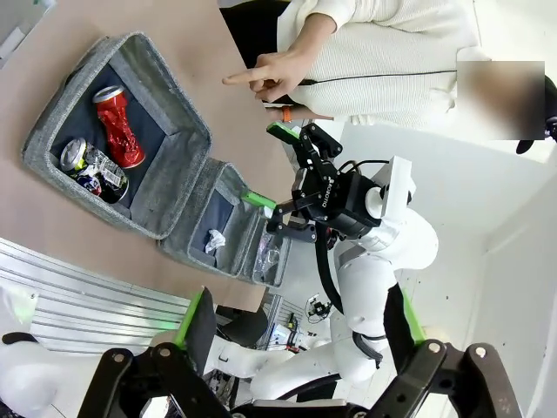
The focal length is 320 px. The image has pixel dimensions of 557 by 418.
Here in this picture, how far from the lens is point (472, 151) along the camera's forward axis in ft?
7.21

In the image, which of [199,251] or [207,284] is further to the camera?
[207,284]

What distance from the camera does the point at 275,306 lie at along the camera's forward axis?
2.11 meters

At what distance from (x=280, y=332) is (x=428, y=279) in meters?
2.27

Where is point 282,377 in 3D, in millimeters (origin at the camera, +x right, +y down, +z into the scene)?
(1, 490, 856)

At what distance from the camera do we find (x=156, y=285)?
2.092 ft

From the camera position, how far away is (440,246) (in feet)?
11.87

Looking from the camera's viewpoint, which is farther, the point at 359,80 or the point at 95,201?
the point at 359,80

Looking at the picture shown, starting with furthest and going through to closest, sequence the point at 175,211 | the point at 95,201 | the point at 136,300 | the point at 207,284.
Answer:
the point at 207,284, the point at 136,300, the point at 175,211, the point at 95,201

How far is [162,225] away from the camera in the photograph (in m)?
0.53

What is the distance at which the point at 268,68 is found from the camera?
50.9 centimetres

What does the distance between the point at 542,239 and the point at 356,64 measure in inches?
92.01

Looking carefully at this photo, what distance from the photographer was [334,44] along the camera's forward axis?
71.2 cm

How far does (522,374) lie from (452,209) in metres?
1.98

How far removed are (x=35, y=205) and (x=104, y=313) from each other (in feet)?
0.89

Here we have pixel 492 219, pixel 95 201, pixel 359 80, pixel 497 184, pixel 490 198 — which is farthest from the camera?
pixel 492 219

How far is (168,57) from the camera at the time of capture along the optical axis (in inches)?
20.39

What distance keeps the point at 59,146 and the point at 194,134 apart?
0.27m

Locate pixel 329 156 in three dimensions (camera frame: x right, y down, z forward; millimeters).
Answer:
(64, -76, 417)

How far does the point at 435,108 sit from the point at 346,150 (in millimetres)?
2262

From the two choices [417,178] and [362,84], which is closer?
[362,84]

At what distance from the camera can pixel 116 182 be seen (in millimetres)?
427

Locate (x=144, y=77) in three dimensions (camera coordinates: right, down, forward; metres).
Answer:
(-0.222, -0.218, 0.442)
